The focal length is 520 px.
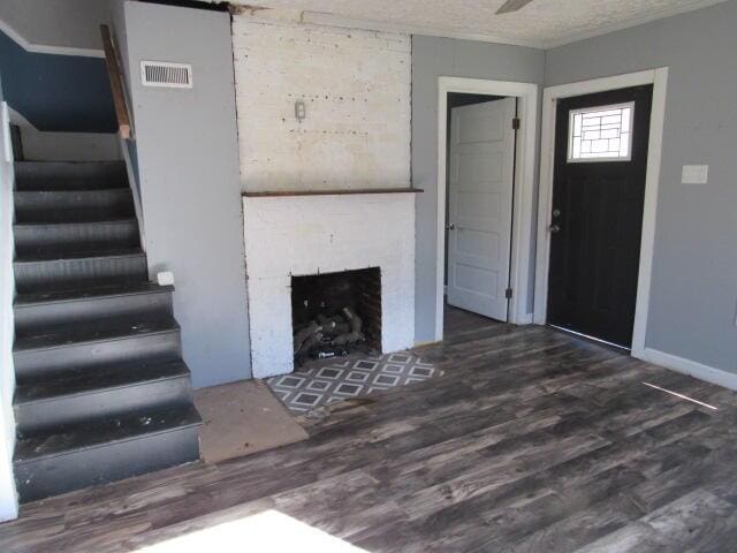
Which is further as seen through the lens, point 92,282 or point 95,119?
point 95,119

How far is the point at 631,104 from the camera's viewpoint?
3.79m

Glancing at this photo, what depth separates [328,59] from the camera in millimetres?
3570

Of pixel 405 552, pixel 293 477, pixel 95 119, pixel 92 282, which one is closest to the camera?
pixel 405 552

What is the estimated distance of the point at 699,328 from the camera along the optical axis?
11.4 feet

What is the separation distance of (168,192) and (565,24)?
302 cm

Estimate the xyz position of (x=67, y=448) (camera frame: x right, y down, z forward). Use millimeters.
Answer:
(-1359, 777, 2332)

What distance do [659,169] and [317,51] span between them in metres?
2.51

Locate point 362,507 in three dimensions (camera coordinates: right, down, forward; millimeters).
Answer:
(-27, 997, 2232)

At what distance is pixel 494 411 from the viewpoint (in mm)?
3090

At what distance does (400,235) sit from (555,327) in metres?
1.75

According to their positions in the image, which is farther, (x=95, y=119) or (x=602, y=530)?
(x=95, y=119)

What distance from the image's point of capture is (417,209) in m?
4.07

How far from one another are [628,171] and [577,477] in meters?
2.45

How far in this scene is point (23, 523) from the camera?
2.16 meters

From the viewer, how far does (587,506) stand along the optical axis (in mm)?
2217

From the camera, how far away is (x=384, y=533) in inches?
81.4

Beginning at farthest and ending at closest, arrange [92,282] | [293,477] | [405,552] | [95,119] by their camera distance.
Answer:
[95,119] → [92,282] → [293,477] → [405,552]

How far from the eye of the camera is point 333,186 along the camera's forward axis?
3752 mm

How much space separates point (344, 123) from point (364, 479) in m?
2.42

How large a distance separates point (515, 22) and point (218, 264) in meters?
2.69

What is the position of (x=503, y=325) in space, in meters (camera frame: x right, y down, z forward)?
(1.24, 0.45, 4.75)
